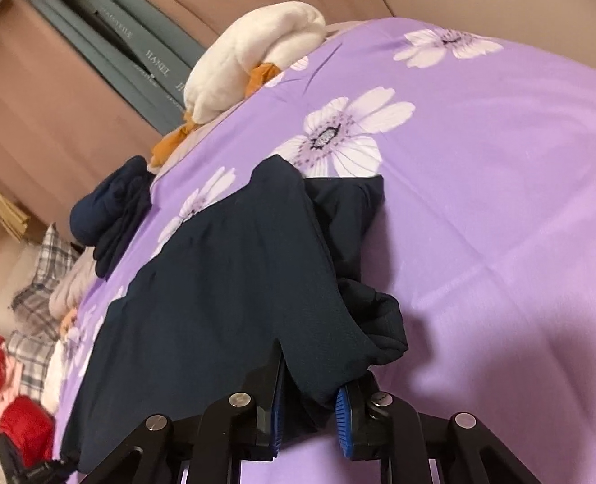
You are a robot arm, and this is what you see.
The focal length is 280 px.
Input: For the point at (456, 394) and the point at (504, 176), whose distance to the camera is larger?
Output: The point at (504, 176).
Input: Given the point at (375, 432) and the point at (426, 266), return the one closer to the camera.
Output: The point at (375, 432).
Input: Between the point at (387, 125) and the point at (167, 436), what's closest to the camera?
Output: The point at (167, 436).
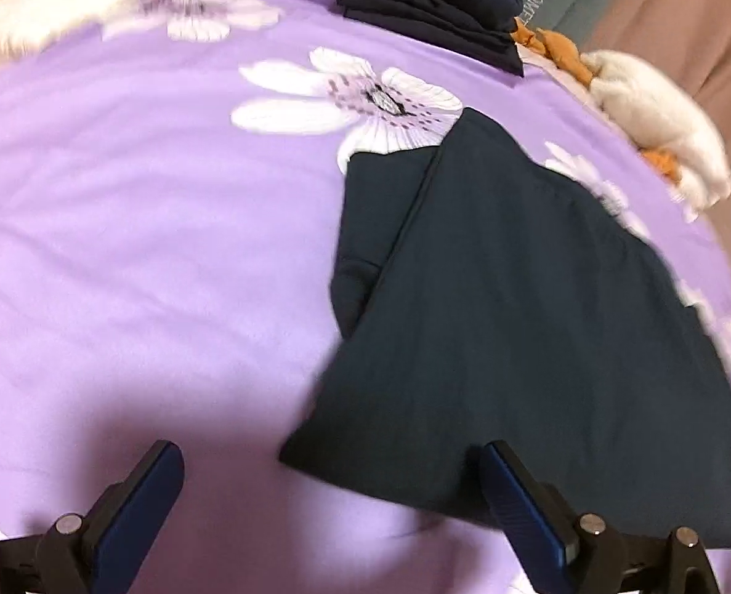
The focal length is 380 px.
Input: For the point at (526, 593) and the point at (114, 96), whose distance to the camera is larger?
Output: The point at (114, 96).
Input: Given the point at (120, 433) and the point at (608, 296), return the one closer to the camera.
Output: The point at (120, 433).
